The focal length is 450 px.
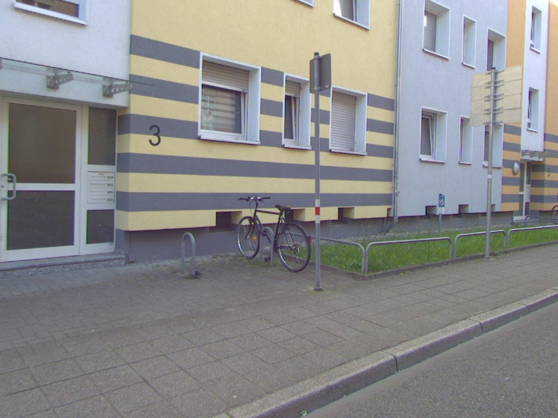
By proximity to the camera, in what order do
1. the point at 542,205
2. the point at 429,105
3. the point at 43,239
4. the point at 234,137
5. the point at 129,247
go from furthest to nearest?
the point at 542,205 > the point at 429,105 > the point at 234,137 > the point at 129,247 > the point at 43,239

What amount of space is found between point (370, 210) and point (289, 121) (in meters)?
2.84

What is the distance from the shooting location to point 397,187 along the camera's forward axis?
10713 mm

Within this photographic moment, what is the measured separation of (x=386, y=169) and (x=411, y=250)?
3.08 metres

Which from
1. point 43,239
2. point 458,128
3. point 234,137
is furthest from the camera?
point 458,128

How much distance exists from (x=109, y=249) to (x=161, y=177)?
4.28ft

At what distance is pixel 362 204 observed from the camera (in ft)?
33.7

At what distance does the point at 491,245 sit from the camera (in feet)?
31.3

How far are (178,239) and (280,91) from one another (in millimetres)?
3296

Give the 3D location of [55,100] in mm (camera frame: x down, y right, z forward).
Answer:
(-1451, -3121, 6110)

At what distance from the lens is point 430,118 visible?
41.4ft

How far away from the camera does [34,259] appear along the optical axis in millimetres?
5977

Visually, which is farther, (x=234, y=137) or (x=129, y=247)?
(x=234, y=137)

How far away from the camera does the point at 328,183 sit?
9456 millimetres

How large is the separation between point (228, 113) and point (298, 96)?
172 centimetres

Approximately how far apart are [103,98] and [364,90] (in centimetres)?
597

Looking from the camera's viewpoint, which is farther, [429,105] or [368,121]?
[429,105]

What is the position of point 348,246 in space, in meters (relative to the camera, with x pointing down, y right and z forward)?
(0.63, 1.20, 7.90)

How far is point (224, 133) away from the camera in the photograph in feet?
26.1

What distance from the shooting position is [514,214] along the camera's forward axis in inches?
613

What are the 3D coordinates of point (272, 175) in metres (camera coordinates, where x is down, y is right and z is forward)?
(-0.60, -0.12, 8.35)

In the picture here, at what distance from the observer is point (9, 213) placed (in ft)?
19.0
